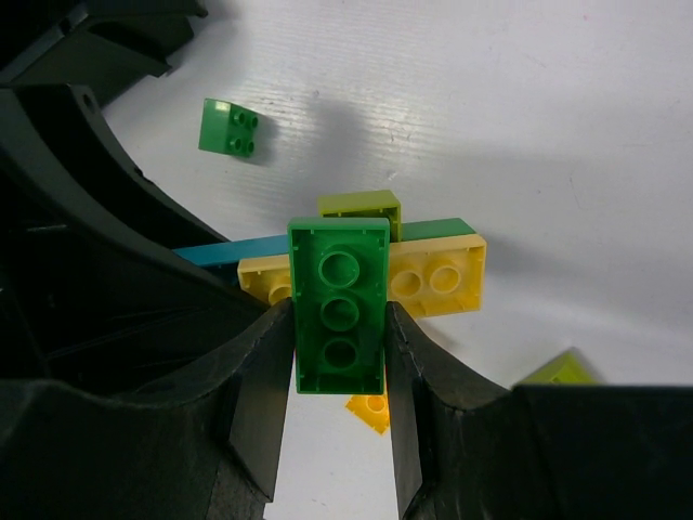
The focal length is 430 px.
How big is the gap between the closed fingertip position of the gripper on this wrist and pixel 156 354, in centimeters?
6.7

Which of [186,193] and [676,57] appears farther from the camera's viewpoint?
[186,193]

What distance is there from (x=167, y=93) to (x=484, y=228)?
9.40 inches

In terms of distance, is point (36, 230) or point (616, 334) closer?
point (36, 230)

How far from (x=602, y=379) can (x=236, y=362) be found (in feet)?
0.785

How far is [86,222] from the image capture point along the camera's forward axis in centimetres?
12.2

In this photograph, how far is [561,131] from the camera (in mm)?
236

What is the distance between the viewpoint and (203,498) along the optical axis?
0.219ft

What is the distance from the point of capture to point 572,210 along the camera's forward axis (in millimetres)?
241

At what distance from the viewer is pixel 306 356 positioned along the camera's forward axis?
15.2cm

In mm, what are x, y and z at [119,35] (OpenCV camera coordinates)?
(-138, -130, 247)

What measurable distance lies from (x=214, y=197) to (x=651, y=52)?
276 millimetres

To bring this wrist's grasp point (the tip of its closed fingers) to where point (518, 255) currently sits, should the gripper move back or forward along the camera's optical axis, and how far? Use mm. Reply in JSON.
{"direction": "forward", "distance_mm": 103}

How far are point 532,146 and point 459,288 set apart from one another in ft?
0.392

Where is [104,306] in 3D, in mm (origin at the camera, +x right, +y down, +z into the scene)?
(-82, 16, 138)

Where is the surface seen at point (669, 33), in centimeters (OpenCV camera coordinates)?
(16.2, -11.5, 21.6)

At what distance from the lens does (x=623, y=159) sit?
23.0cm

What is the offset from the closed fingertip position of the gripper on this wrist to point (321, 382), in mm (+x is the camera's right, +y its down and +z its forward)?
(-7, 27, 5)

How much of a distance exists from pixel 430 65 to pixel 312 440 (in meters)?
0.266

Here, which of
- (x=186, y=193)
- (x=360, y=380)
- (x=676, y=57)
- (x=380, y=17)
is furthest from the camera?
(x=186, y=193)

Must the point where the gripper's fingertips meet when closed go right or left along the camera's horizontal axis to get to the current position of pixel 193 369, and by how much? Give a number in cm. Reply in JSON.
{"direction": "left", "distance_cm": 2.7}

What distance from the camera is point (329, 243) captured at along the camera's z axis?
0.137 m

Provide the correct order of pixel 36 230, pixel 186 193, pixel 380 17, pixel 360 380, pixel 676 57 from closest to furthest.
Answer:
pixel 36 230
pixel 360 380
pixel 676 57
pixel 380 17
pixel 186 193

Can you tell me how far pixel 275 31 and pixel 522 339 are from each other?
0.250 m

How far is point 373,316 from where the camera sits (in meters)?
0.146

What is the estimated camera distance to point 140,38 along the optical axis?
10.24 inches
